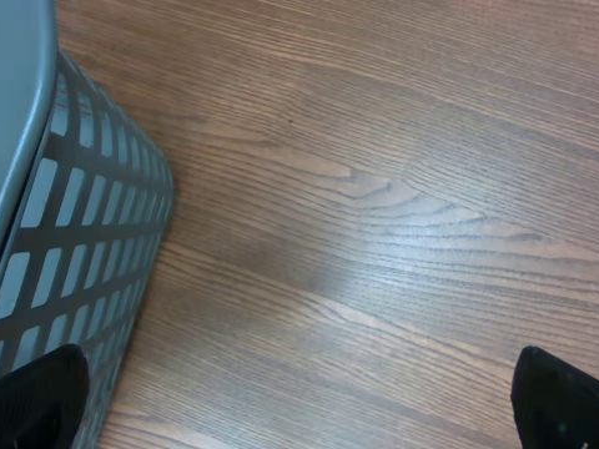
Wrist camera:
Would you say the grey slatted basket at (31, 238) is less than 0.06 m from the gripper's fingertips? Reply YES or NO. NO
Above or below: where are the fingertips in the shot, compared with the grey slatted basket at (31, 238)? below
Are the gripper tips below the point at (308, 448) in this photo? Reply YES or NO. NO
